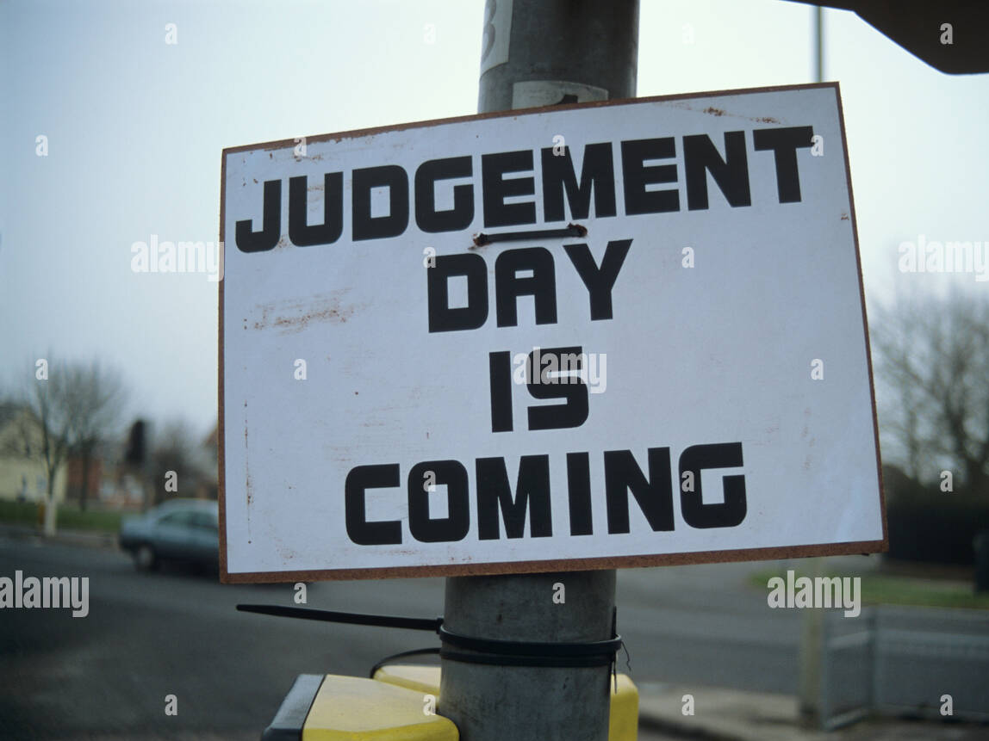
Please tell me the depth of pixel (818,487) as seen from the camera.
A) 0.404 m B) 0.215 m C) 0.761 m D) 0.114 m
C
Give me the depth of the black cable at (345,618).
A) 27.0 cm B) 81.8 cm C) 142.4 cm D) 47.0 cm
B
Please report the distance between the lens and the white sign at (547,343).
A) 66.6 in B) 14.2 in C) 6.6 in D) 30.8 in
D
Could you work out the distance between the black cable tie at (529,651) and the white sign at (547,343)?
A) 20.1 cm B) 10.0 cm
A
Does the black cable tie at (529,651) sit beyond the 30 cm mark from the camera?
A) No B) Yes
B
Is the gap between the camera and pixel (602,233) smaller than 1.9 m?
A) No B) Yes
B
